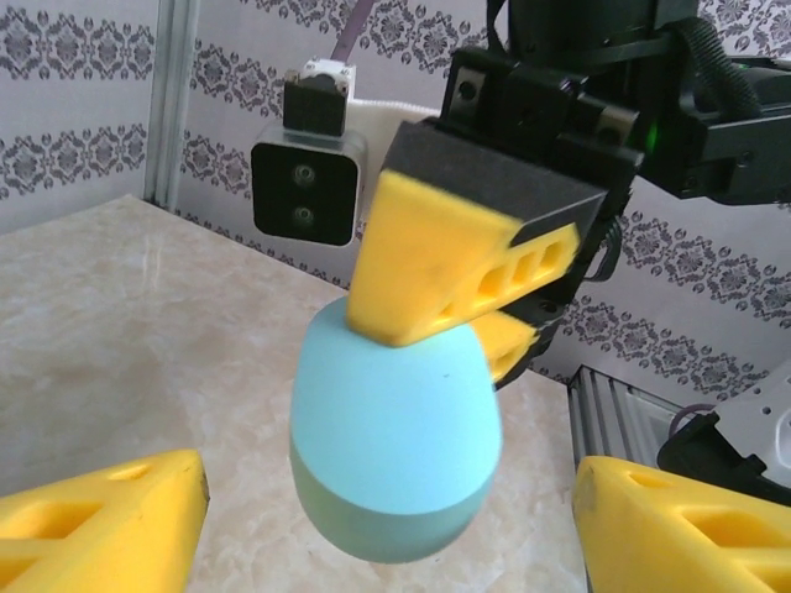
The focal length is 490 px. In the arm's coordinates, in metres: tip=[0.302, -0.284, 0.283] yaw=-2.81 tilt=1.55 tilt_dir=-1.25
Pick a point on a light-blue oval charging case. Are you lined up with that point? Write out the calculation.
Light-blue oval charging case: at (397, 429)
Where the gripper would land if lowered vertically: (391, 477)
Gap right in the image ≈ -0.002 m
Gap up in the image ≈ 0.003 m
Image right, in the arm's axes = (cos(yaw), sin(yaw)) = (cos(-2.81), sin(-2.81)) = (-0.946, -0.326)
Image up, in the arm's axes = (-sin(yaw), cos(yaw)) = (0.326, -0.946)
Move = gap right × image right + gap up × image up = -0.002 × (-0.946, -0.326) + 0.003 × (0.326, -0.946) = (0.003, -0.002) m
Target = tip + move = (0.302, -0.284) + (0.003, -0.002) = (0.305, -0.286) m
Length of the move = √(0.003² + (-0.002)²) = 0.004 m
Lined up (within 0.02 m)? 0.004 < 0.02, so yes
